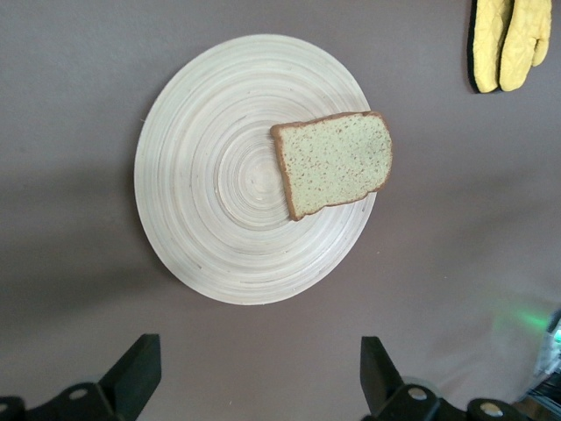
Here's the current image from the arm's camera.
left or right to line up w/ the plate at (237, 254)?
[A] right [B] left
B
State the distance between the gripper fingertips and the bread.
[A] 19 centimetres [B] 42 centimetres [C] 28 centimetres [D] 63 centimetres
C
gripper pushed 40 centimetres where it points... still short of the plate?
[A] Yes [B] No
B
